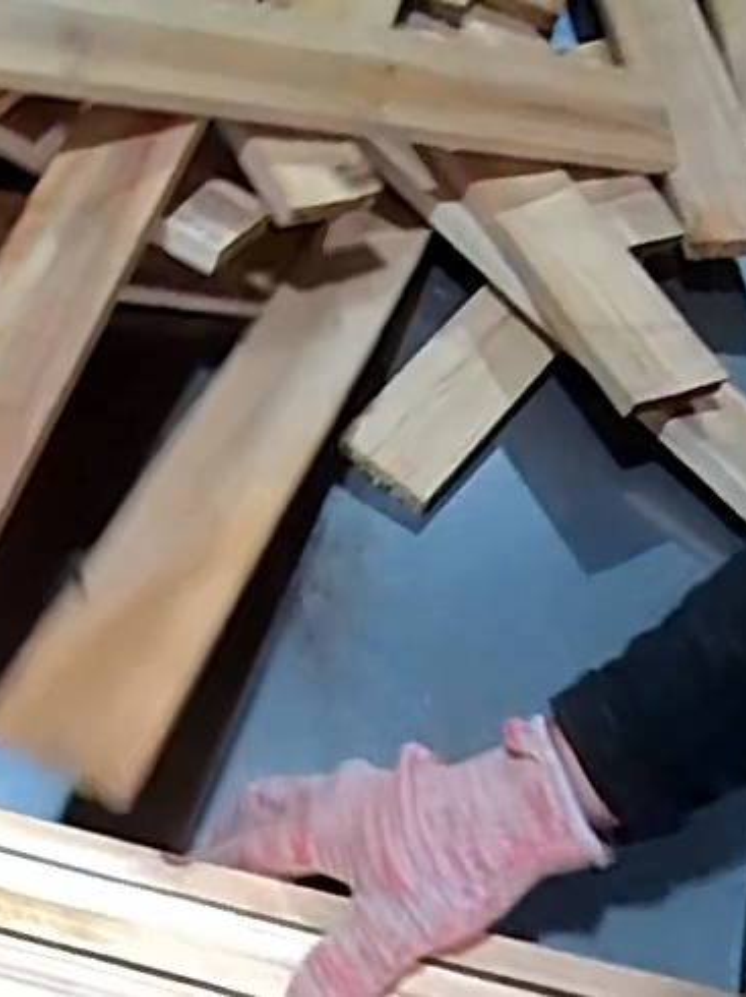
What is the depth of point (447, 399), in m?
0.65
